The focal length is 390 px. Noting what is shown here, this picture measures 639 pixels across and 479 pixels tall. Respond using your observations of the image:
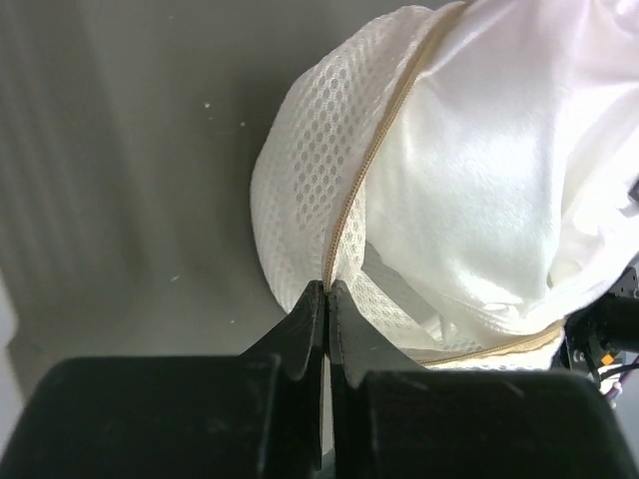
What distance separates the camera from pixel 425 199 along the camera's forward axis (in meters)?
0.147

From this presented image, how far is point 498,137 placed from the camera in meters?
0.139

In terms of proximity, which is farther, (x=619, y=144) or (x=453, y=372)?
(x=619, y=144)

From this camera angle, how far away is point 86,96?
17.6 cm

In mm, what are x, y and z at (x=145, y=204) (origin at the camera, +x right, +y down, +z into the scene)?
(-88, -18, 190)

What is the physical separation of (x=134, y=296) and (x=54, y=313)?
3.3 centimetres

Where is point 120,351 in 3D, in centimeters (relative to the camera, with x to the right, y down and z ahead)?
(-9.8, 5.3, 18.5)

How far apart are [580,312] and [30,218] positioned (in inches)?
19.57

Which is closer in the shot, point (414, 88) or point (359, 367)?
point (359, 367)

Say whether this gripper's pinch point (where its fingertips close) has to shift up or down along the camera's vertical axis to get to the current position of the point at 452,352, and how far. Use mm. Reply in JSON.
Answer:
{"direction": "down", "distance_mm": 29}

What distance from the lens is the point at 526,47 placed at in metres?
0.136

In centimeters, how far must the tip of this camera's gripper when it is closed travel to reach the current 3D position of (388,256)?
3.1

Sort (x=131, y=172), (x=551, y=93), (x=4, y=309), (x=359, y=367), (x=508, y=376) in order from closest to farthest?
(x=508, y=376), (x=359, y=367), (x=551, y=93), (x=4, y=309), (x=131, y=172)

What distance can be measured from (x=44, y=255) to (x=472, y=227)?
0.179m

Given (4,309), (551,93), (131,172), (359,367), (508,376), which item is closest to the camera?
(508,376)

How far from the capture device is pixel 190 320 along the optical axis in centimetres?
20.3

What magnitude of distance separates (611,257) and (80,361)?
18.0cm

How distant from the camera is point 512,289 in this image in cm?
15.0

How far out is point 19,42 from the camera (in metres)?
0.162

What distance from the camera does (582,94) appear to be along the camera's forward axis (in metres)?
0.139

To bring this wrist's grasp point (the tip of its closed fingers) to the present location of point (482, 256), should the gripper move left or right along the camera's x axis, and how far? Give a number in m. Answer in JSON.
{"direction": "right", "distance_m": 0.059}

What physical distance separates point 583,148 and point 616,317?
39.4 centimetres

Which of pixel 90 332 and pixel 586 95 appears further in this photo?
pixel 90 332

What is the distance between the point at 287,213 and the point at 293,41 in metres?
0.128

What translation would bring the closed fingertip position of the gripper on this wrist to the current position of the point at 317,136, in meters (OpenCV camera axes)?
(-0.004, -0.059, 0.001)

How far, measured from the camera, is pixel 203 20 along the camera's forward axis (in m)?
0.204

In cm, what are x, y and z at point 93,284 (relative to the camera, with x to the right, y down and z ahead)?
(-10.7, 2.1, 17.8)
